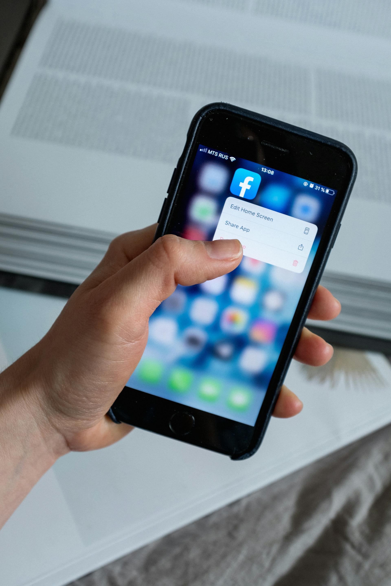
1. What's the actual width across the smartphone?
6.8 cm
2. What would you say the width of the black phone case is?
7.2 cm
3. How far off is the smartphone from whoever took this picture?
24.5 cm
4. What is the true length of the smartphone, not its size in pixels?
13.6 cm
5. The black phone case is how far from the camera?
24.4 cm
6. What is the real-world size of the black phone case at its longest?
13.5 cm
